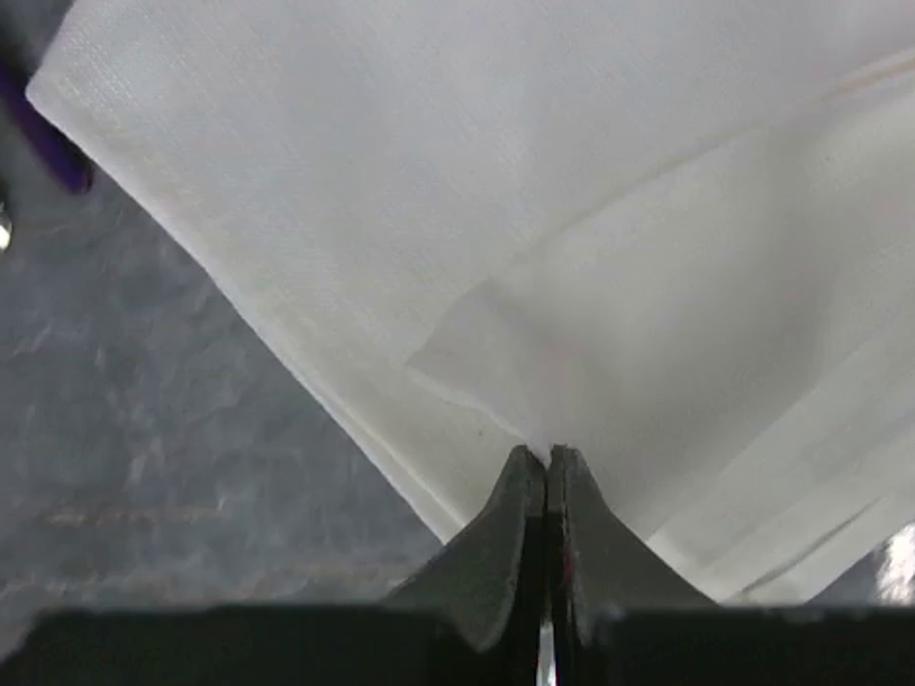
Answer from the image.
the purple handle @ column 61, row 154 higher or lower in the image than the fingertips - Higher.
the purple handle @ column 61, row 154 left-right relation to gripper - Left.
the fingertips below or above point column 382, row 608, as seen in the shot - Above.
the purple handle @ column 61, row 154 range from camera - 8.3 inches.
